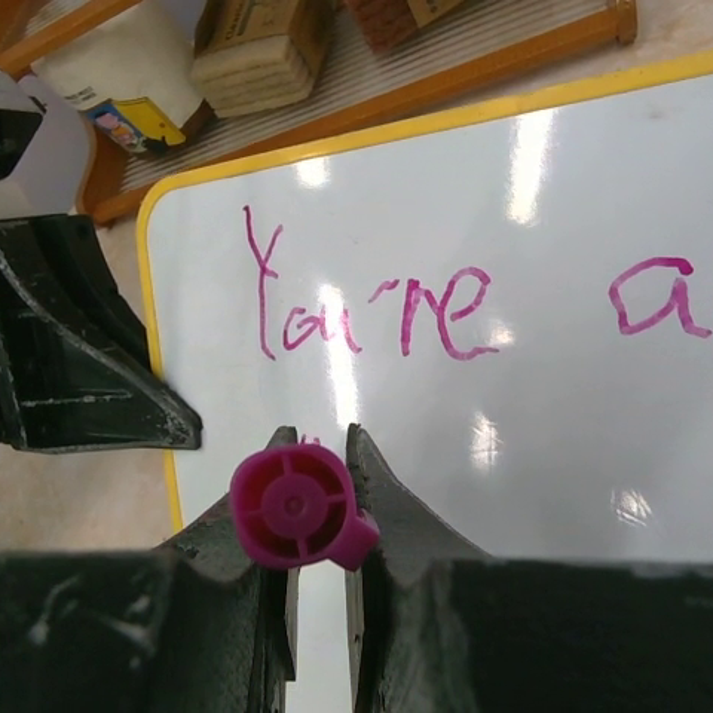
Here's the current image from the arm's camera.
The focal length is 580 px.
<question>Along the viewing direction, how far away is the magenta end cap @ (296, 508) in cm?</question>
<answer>The magenta end cap @ (296, 508) appears at a camera distance of 7.8 cm.</answer>
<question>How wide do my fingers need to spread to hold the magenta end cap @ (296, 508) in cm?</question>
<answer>The width across the magenta end cap @ (296, 508) works out to 1.7 cm.</answer>
